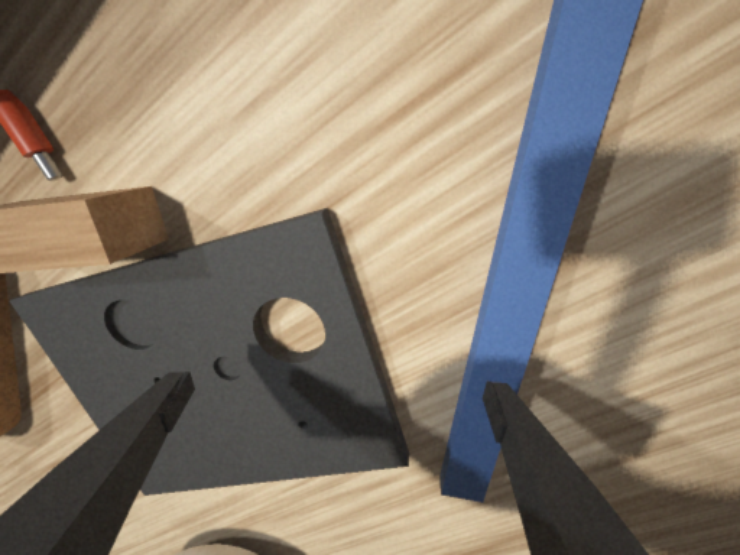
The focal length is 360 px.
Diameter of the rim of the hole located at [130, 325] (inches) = 1.0
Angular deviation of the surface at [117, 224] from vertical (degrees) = 0
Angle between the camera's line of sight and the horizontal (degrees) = 67
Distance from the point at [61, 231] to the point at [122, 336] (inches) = 2.6
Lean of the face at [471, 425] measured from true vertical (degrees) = 90
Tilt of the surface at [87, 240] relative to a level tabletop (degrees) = 0
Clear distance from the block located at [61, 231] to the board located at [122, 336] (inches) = 0.2
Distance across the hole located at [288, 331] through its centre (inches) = 1.3
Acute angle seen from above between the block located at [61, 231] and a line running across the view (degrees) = 7
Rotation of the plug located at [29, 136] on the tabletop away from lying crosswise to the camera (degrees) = 69
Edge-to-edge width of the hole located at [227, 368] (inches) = 0.5
